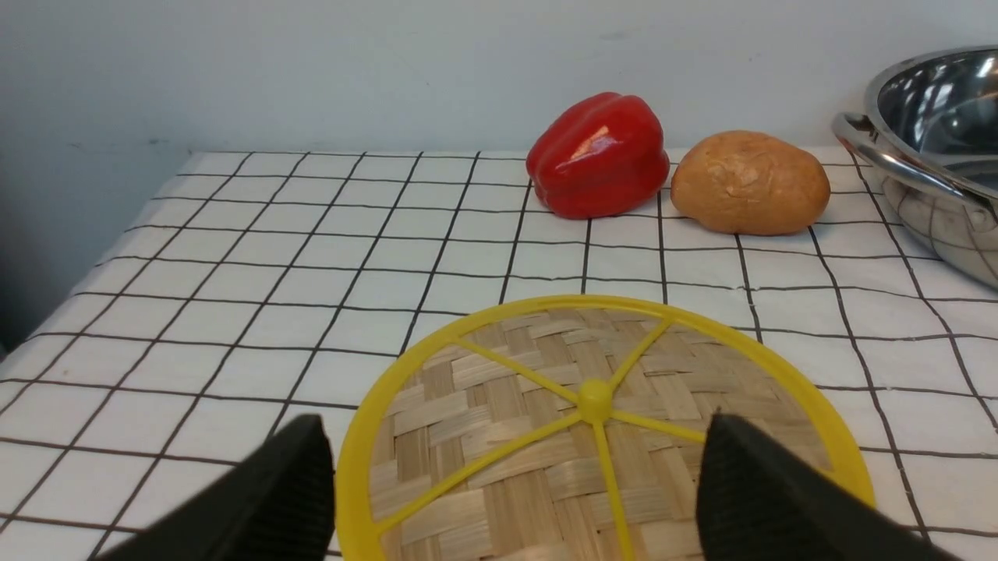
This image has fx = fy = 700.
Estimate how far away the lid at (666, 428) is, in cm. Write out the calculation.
Physical size ≈ 21.5 cm
Edge pixels: (348, 428), (847, 428)
Apparent size = 847 - 348 = 499 px
Depth = focal length · physical size / apparent size = 700 · 21.5 / 499 = 30.2 cm
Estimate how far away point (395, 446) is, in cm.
30.0
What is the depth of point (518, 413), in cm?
29.7
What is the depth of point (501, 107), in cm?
54.7
